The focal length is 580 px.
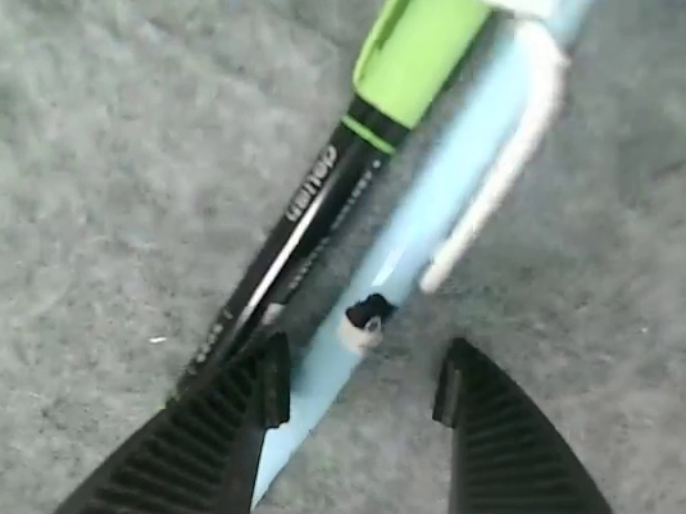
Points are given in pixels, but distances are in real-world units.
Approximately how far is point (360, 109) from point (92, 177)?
0.053 meters

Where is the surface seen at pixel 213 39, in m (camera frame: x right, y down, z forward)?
(-0.023, -0.039, 0.103)

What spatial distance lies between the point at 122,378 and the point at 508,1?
0.351ft

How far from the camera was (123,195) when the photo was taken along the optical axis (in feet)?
0.370

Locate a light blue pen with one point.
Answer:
(432, 246)

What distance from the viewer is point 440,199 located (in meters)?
0.107

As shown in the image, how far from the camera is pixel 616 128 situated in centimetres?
11.0

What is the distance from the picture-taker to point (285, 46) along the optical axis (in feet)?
0.340

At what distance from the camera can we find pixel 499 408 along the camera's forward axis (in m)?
0.104

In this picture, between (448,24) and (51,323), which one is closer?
(448,24)

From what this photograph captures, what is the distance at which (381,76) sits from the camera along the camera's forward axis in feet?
0.316

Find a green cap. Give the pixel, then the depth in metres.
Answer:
(419,54), 0.095 metres

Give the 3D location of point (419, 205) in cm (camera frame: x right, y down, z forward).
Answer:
(1.4, -1.0, 10.8)

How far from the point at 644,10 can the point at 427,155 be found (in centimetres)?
4.5

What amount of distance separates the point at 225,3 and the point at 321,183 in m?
0.035

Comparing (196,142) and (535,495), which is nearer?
(535,495)

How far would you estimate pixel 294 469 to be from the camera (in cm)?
13.6

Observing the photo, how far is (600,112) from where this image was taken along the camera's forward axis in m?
0.109

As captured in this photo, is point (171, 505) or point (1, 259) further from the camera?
point (1, 259)
